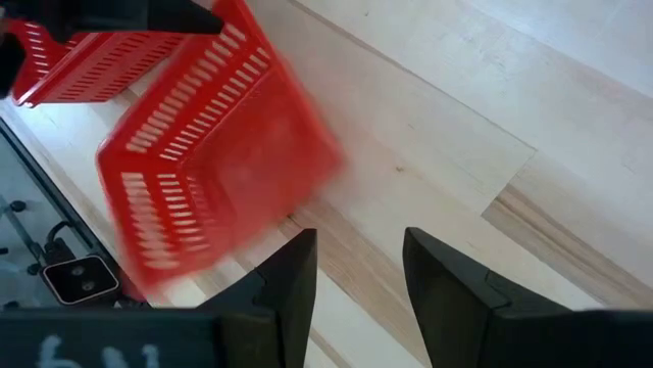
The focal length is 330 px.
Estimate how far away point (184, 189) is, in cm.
25.8
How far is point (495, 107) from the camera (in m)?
0.17
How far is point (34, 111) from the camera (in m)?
0.36
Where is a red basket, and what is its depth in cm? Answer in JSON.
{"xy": [218, 152], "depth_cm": 25.1}
